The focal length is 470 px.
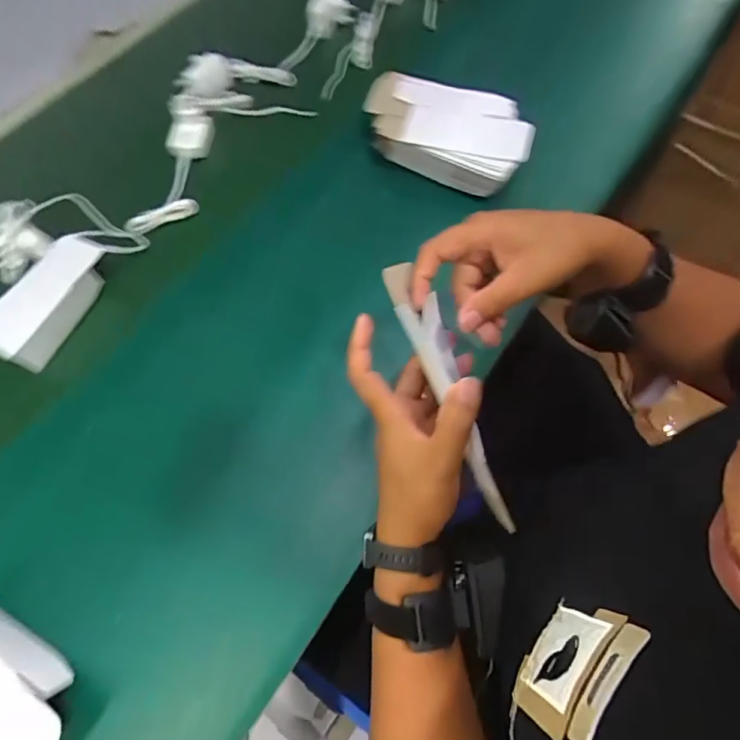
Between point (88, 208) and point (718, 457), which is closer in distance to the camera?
point (718, 457)

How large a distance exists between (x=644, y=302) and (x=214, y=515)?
0.581 m

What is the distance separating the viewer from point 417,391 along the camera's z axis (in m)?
0.363

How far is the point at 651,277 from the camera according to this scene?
0.369 meters

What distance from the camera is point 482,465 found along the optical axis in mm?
306

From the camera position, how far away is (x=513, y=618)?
0.388 metres

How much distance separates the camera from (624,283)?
37.4 cm

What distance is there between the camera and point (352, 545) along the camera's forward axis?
66.1 centimetres

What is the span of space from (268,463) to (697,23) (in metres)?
1.063

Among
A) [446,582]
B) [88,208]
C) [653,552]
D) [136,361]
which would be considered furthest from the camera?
[136,361]

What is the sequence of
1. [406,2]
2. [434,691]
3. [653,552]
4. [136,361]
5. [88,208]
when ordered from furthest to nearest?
[406,2]
[136,361]
[88,208]
[653,552]
[434,691]

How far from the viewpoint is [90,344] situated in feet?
1.944

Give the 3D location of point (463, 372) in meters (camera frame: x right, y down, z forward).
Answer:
(0.079, 0.002, 0.391)

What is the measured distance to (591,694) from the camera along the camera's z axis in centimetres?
21.5

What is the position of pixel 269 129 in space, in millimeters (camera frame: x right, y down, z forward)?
(-139, -334, 646)

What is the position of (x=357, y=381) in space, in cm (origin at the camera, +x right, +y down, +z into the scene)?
(-0.9, 0.8, 33.7)

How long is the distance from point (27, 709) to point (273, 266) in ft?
1.868

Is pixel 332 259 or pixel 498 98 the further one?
pixel 332 259

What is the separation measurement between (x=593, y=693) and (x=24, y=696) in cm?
39.4

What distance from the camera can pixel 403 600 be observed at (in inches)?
12.11

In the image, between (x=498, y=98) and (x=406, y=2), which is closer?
(x=498, y=98)

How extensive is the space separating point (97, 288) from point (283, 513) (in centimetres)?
37.7

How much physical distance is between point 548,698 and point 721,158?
3.303 feet
